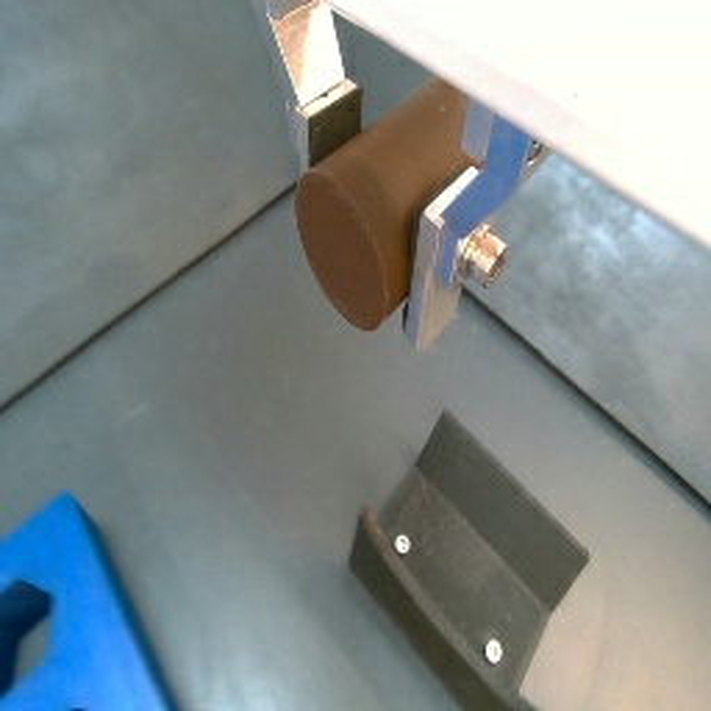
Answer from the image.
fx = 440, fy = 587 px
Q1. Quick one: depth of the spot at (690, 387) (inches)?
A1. 13.6

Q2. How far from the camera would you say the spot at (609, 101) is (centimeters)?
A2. 6.2

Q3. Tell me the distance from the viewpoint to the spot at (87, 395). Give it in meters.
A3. 0.345

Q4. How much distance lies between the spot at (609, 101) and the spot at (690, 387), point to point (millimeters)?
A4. 374

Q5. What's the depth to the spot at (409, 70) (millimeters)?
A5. 447

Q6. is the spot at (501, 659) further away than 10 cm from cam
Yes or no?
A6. yes

